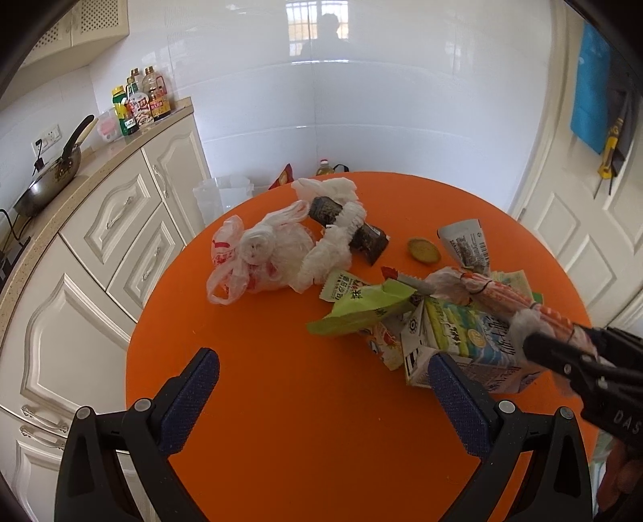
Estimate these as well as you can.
Check whether the distance from the camera to the surface at [194, 152] is below 40 cm. Return JSON.
=> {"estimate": false}
Could you figure out which of the surface at [440, 102] and the surface at [124, 284] is farther away? Return JSON.
=> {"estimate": "surface at [440, 102]"}
Which is closest to the camera between the surface at [246, 462] and the surface at [130, 133]? Return JSON.
=> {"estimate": "surface at [246, 462]"}
From this vantage point, how far off is the surface at [216, 96]? Give it in cm. A rough figure will do. Return JSON.
=> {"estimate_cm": 76}
How far into the scene is the surface at [371, 129], counting from the camera? Give it in cm. A rough figure will do. Return JSON.
=> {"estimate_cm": 91}
Estimate the true distance between the surface at [371, 129] and the surface at [124, 284]. Give it in cm. A rough figure will do. Return JSON.
=> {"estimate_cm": 105}
What's the length of the vector from the surface at [246, 462] to the surface at [194, 152]? Give it in cm. A rough figure will do. Return JSON.
=> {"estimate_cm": 108}
